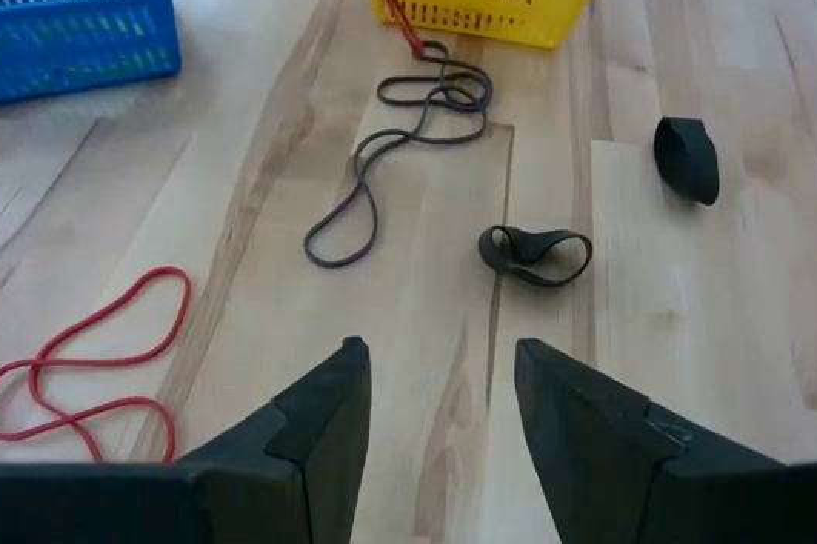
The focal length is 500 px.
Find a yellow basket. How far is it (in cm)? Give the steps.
Position in the image: (520, 16)
Edge pixels: (410, 19), (576, 19)
Size in the image = 576 − 410 = 166 px
Actual size ≈ 10.4 cm
Distance from the camera = focal length × actual size / size in the image = 500 × 10.4 / 166 = 31.3 cm
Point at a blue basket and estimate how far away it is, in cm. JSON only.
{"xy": [0, 45], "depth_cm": 24.7}
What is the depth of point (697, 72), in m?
0.321
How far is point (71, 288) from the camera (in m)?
0.219
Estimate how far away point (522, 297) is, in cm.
22.7
